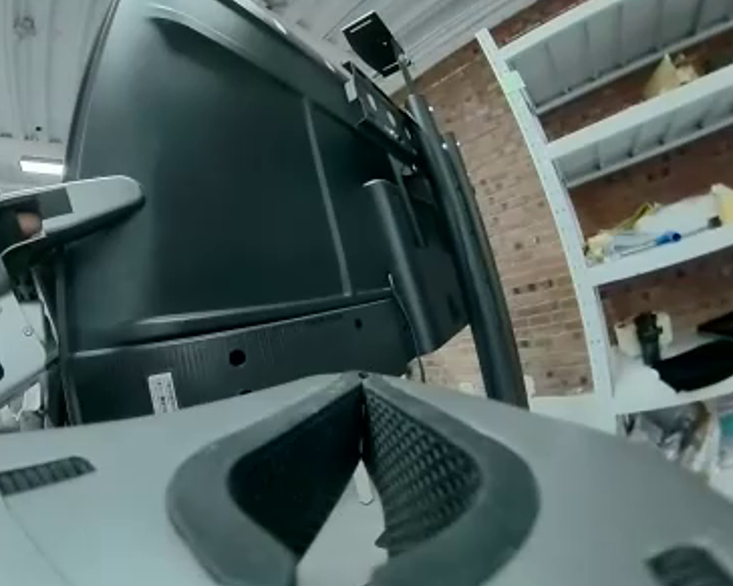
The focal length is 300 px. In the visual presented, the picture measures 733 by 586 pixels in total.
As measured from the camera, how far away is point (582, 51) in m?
0.824

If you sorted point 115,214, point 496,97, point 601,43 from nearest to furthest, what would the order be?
point 115,214 → point 601,43 → point 496,97

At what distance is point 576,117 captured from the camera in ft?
3.861

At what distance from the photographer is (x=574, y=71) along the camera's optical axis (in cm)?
96.4

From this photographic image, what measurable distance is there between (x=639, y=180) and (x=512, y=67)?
81.7 centimetres

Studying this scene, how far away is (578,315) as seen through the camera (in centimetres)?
138.3

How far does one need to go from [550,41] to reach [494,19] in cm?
89.4

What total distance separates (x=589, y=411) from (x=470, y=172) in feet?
4.669

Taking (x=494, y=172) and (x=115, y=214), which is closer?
(x=115, y=214)

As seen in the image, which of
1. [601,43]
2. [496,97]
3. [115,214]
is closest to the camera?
[115,214]

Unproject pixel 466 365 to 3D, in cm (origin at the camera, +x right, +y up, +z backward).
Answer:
(60.1, -45.2, -183.0)

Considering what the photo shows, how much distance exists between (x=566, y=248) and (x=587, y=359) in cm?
88.8

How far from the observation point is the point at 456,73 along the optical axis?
1546 mm

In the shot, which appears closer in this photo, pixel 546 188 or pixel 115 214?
pixel 115 214

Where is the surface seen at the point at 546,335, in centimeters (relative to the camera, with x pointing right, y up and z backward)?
(94.8, -25.1, -150.6)

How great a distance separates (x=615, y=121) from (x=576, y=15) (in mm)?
415

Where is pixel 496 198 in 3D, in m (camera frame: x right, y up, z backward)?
(0.729, 0.506, -1.557)

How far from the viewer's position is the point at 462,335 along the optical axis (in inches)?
71.81

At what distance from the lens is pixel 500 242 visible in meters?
1.589

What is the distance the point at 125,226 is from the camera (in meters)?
0.169

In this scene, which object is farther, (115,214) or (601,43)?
(601,43)

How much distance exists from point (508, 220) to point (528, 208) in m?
0.128

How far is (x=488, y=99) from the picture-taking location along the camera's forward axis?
146.0 centimetres
